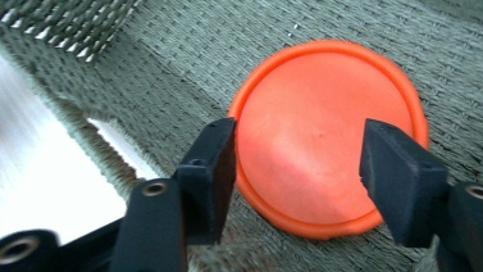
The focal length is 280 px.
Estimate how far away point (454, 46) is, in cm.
21.3
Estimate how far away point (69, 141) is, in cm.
32.1
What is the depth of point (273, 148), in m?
0.221
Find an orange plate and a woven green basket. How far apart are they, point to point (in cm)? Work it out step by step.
Orange plate: pixel (324, 85), depth ≈ 21.9 cm
Woven green basket: pixel (136, 41), depth ≈ 31.5 cm
Difference in the image plane ≈ 20.5 cm
Depth difference = 31.5 − 21.9 = 9.6 cm
Total distance = √(difference in the image plane² + depth difference²) = √(20.5² + 9.6²) = 22.6 cm
